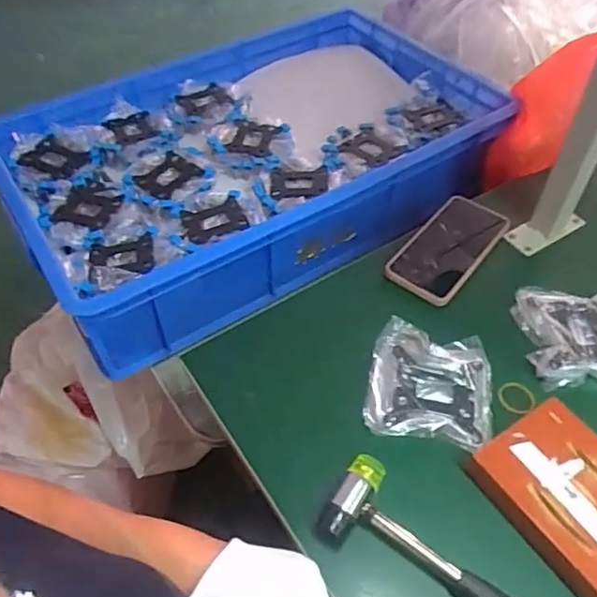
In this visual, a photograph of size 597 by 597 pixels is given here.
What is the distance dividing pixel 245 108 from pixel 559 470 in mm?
614

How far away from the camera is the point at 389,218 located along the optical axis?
775 mm

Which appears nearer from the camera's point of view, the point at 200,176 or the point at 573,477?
the point at 573,477

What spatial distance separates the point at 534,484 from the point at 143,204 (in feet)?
1.686

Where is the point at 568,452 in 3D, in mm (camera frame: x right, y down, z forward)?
(224, 128, 482)

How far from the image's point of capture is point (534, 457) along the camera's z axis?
18.86 inches

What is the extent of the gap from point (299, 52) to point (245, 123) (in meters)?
0.236

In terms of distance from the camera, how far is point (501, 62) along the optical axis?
0.931m

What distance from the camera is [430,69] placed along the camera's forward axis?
829mm

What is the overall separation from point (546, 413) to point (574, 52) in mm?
476

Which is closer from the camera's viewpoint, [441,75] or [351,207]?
[351,207]

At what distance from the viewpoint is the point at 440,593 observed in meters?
0.440

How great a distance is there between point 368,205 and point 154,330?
0.304 m

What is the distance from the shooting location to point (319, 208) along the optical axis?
0.651 m

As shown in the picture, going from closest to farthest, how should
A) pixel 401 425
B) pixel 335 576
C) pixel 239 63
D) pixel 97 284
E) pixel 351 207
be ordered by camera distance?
pixel 335 576
pixel 401 425
pixel 97 284
pixel 351 207
pixel 239 63

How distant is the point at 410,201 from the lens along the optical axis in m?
0.776

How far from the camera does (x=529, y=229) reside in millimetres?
688

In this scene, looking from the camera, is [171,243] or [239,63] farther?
[239,63]

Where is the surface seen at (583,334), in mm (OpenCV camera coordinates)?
(279, 35, 567)

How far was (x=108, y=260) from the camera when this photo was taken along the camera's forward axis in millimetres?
631

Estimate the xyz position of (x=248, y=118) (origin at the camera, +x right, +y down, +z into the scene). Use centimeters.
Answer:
(-7.0, -25.5, 80.1)

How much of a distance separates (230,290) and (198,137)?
249 millimetres

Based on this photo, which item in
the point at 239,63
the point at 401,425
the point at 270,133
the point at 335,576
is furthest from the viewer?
the point at 239,63
